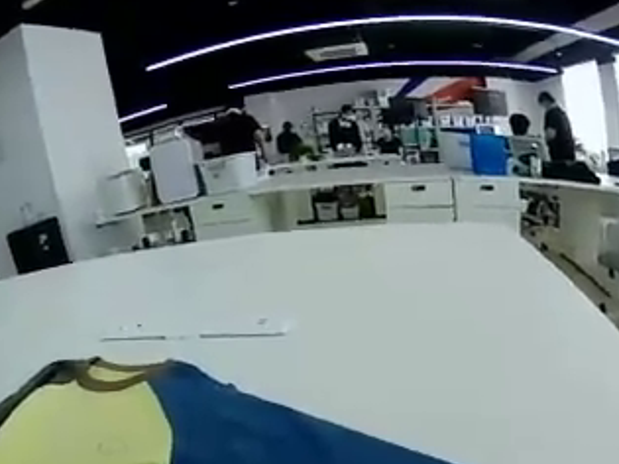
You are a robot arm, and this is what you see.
In this picture, how far from the camera is pixel (93, 404)? Round it.
Answer:
0.4m
is the camera less than 0.19m away from pixel (238, 366)
Answer:
nope
Which is the more faraway one, pixel (435, 79) or pixel (73, 34)?
Answer:
pixel (435, 79)
Report the depth difference of pixel (376, 101) with respect to pixel (374, 236). Round it.
Answer:
5.5m
How far is pixel (219, 144) from me, looking through this camera? Round it.
Answer:
4.2m
Could you tell me how far apart pixel (73, 34) and pixel (219, 144) really are? Round it.
Answer:
1.9m
